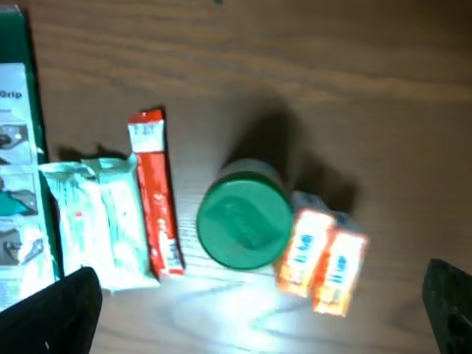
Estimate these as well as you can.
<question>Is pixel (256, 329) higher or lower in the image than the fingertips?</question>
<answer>lower</answer>
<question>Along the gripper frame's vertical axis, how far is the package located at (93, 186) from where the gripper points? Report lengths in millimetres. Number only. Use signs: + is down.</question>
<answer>51</answer>
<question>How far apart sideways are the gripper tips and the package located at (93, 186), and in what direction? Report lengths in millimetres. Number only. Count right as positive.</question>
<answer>-140</answer>
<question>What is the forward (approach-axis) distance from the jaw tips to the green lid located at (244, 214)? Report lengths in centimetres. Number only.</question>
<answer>10.7</answer>
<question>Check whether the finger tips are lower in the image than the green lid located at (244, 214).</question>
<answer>yes</answer>
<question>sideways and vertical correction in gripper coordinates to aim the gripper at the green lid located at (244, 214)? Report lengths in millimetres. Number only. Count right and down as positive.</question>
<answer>(-8, 39)</answer>
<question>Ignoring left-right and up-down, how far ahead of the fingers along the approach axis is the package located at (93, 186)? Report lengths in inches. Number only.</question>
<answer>6.8</answer>
